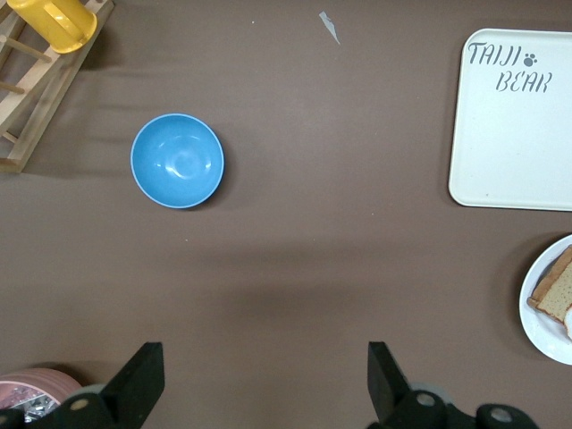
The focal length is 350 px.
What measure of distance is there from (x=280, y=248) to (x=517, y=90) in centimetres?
43.7

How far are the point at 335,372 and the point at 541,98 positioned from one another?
0.540 metres

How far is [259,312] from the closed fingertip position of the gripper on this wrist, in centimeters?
41.3

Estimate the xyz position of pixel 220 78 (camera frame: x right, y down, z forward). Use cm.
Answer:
(-10.4, -21.3, 52.3)

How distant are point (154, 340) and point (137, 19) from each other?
1.651 feet

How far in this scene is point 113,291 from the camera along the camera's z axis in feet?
1.846

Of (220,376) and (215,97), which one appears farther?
(220,376)

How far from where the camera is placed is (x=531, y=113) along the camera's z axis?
52.8 cm

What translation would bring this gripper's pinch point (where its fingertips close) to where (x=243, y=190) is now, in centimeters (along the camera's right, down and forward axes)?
(-6.0, -10.5, 37.9)

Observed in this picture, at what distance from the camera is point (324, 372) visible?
0.577 metres

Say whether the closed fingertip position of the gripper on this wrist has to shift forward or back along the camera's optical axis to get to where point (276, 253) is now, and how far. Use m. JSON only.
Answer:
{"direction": "forward", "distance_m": 0.390}

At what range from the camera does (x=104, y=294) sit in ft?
1.848

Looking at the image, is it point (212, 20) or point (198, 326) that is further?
point (198, 326)

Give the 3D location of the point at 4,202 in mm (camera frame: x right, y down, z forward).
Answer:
(-452, -25, 546)

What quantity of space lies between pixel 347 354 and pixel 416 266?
18.5 centimetres

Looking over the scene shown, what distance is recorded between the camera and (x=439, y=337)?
57.0cm

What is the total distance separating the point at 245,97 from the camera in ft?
1.729

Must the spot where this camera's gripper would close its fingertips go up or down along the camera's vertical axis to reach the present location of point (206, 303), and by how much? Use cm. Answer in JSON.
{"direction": "down", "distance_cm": 7.6}

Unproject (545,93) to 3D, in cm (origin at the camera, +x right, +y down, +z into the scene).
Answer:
(39.3, -19.1, 52.5)

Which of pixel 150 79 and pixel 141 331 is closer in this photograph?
pixel 150 79

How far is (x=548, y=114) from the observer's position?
528 mm

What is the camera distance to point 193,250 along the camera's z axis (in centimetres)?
55.4

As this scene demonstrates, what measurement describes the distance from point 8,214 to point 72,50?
28.5 cm

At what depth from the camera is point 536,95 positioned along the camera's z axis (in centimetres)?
52.5

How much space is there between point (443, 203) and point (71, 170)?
590 mm
